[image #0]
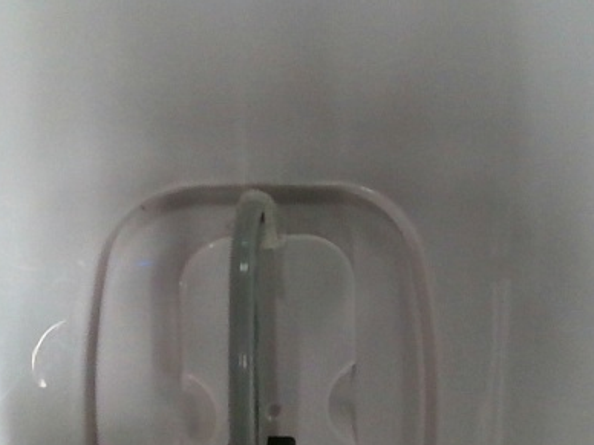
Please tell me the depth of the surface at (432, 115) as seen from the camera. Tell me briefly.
About 24.0 cm from the camera.
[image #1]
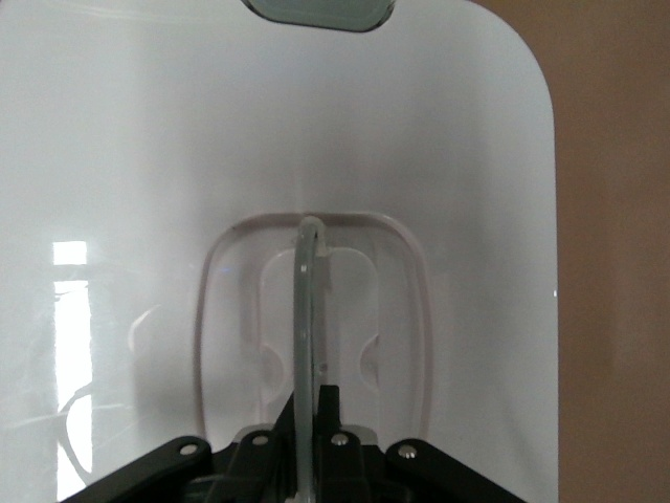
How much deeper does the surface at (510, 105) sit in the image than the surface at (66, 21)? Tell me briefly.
Something like 6.4 cm.
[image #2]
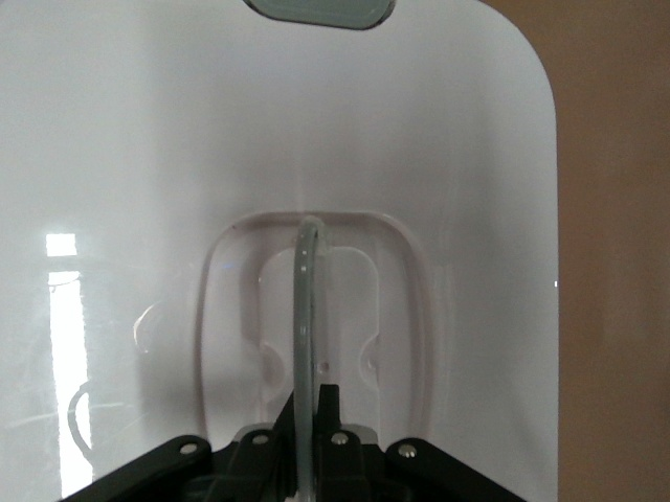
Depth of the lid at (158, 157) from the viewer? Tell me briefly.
Around 22.4 cm.
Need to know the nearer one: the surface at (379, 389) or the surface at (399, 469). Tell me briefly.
Should be the surface at (399, 469).
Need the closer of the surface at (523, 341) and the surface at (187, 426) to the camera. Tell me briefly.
Closer: the surface at (187, 426)
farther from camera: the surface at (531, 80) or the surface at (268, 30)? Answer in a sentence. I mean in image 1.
The surface at (531, 80) is the farther one.
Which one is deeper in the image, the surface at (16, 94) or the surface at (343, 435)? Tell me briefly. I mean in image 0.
Probably the surface at (343, 435).
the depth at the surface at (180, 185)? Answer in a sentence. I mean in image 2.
The surface at (180, 185) sits about 23.0 cm away.
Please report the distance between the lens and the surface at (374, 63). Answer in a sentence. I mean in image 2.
The camera is 25.0 cm from the surface at (374, 63).
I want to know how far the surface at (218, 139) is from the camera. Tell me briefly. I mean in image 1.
Maybe 22.3 cm.
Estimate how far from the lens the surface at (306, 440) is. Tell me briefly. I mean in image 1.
Somewhere near 13.0 cm.
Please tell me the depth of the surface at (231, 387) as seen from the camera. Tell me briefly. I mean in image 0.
15.1 cm.
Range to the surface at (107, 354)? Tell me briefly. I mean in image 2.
Depth: 21.8 cm.
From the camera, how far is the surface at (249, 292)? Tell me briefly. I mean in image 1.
Depth: 22.5 cm.
